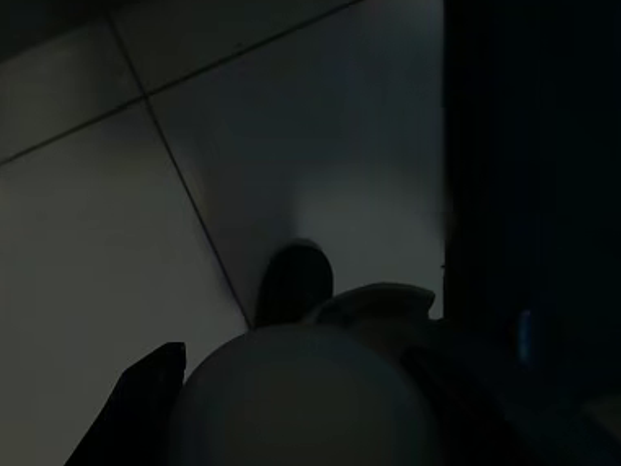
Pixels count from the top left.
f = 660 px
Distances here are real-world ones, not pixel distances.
How long would a straight line from pixel 118,315 to pixel 74,204 be? Answer: approximately 11.8 cm
If I'm looking through this camera, how far away is pixel 269,207? Answer: approximately 64.0 cm
Is the gap between the camera and pixel 74,204 smaller than 40 cm? (Y/N) Answer: N
Give the depth of pixel 118,315 relative to the camera. Answer: approximately 63.9 cm
